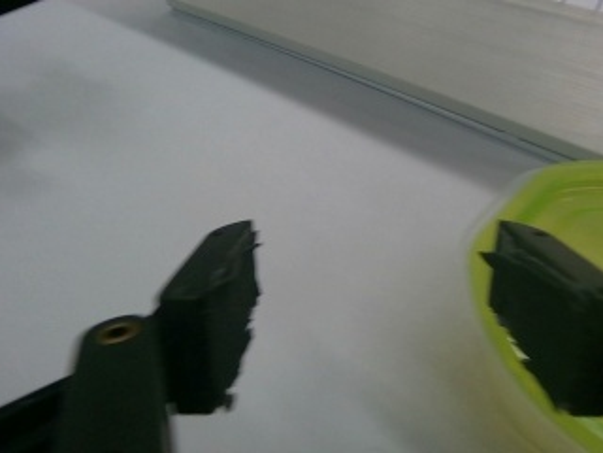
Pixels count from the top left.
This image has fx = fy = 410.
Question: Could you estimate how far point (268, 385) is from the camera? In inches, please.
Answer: 6.8 inches

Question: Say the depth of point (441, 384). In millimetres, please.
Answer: 161 millimetres

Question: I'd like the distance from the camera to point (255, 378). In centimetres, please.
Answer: 17.6 centimetres

